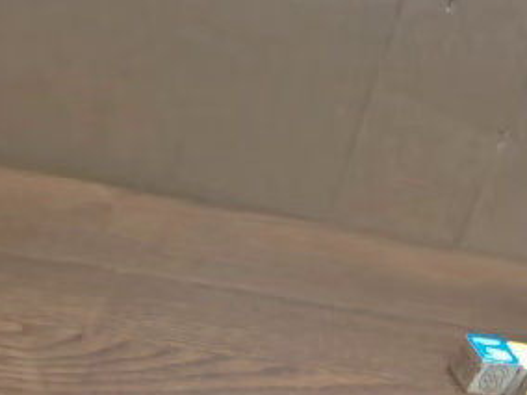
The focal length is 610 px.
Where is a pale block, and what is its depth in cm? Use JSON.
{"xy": [483, 368], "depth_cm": 41.1}
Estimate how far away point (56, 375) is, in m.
0.358
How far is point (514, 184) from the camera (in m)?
0.616
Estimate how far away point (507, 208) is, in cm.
63.0
